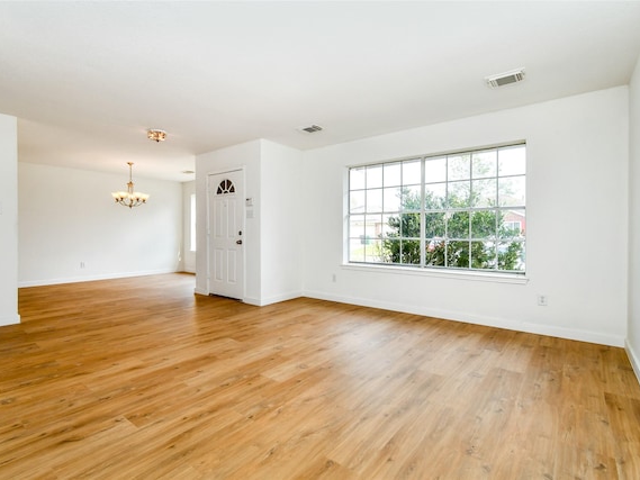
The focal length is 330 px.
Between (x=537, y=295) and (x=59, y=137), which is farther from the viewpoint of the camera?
(x=59, y=137)

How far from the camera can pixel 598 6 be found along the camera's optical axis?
1972 mm

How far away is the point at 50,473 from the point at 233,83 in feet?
10.0

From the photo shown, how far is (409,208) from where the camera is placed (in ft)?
15.2

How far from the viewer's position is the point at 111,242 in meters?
8.24

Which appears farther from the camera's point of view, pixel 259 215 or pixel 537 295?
pixel 259 215

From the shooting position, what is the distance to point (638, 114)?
2.59m

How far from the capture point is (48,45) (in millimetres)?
2607

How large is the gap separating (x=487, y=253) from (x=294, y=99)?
115 inches

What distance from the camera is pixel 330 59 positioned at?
269cm

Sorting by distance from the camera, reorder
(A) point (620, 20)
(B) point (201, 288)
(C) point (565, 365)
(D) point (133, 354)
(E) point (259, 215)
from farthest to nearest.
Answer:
(B) point (201, 288) → (E) point (259, 215) → (D) point (133, 354) → (C) point (565, 365) → (A) point (620, 20)

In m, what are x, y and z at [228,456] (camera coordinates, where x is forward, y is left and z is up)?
(1.66, 0.45, -1.09)

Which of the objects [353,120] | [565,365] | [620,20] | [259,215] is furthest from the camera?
[259,215]

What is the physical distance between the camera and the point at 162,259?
9206 millimetres

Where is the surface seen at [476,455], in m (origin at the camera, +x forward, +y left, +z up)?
(1.62, -0.79, -1.09)

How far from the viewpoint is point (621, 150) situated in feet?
9.92

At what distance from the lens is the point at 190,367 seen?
281 cm

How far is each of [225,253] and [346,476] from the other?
4.61 m

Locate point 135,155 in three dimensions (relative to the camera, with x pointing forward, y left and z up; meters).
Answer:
(6.22, 3.38, 1.56)

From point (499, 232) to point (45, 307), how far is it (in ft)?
21.4

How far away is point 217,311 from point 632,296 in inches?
184

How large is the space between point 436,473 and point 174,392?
5.84 ft
